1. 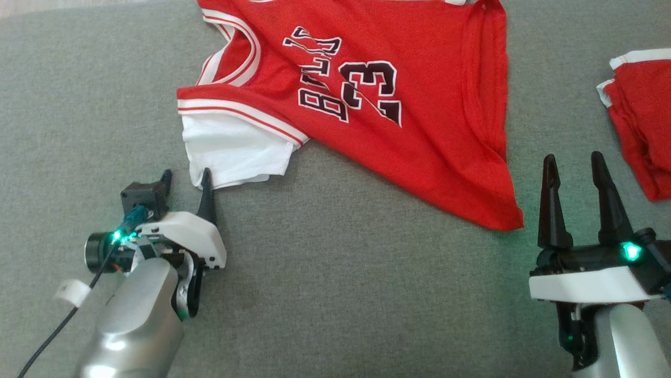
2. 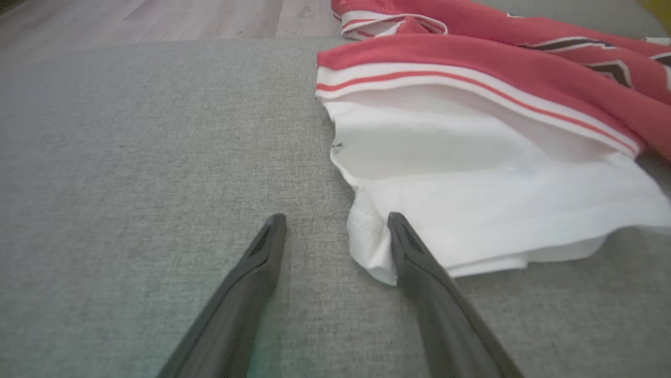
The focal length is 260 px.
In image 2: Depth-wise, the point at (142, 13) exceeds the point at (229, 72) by 933 mm.
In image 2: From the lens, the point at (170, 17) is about 1092 mm away.
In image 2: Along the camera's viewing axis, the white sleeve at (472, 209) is 103 mm out.
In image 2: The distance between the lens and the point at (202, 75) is 177 mm.
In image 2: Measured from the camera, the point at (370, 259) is 90 mm away.
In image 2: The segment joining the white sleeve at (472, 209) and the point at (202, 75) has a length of 189 mm.
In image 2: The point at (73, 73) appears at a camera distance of 185 mm.
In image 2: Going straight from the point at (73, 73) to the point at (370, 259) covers 261 mm.
